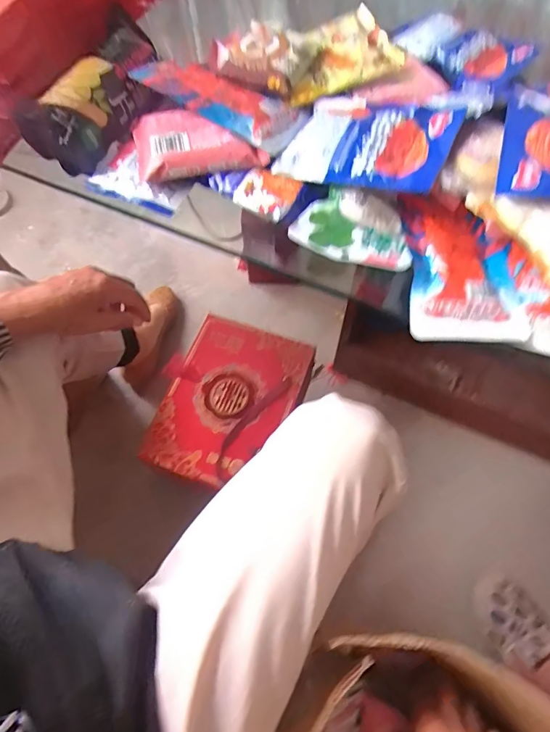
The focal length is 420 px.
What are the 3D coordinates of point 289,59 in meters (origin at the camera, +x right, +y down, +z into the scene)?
(0.015, -0.335, 0.459)

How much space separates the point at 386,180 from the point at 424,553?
63.8 centimetres

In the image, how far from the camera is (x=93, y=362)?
61.6 cm

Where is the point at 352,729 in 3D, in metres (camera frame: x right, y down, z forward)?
(0.084, 0.395, 0.456)

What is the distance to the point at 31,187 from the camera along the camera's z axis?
3.195ft

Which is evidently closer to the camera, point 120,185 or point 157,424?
point 120,185

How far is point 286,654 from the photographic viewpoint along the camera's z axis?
0.975 ft

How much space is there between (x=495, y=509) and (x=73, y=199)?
113.3cm

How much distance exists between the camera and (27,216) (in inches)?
42.13

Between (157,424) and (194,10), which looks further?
(194,10)

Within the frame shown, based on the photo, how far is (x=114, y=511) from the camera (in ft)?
3.194

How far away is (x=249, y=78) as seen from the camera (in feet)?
1.537

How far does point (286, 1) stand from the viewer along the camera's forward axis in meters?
0.828

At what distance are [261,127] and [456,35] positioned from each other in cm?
32.5

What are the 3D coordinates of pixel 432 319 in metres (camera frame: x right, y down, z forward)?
(0.134, -0.040, 0.358)

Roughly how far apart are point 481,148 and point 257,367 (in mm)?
402

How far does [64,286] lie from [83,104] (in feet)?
0.656

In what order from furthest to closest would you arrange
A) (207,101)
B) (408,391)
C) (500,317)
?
1. (408,391)
2. (207,101)
3. (500,317)

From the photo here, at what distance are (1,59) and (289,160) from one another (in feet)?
0.994

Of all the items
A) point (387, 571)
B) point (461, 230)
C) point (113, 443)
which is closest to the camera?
point (461, 230)

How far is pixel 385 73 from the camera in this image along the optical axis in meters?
0.476

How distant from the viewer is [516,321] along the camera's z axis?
0.358 meters

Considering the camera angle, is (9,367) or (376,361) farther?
(376,361)
